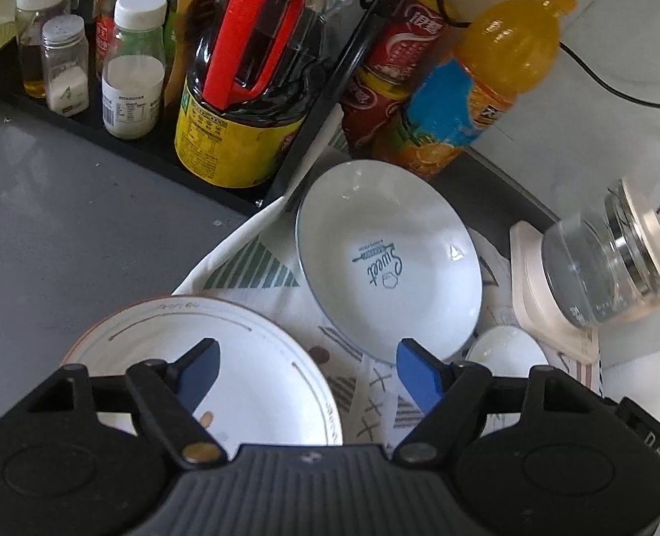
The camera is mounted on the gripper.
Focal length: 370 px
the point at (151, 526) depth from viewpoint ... 0.039 m
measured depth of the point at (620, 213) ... 0.303 m
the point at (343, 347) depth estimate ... 0.303 m
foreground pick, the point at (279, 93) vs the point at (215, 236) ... The point at (279, 93)
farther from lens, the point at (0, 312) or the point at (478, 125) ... The point at (478, 125)
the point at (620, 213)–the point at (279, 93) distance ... 0.359 m
